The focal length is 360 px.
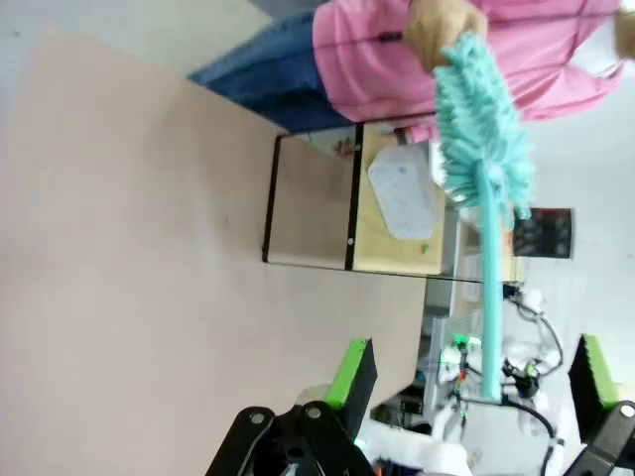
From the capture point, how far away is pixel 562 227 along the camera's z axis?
807mm

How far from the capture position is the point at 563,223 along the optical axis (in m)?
0.806
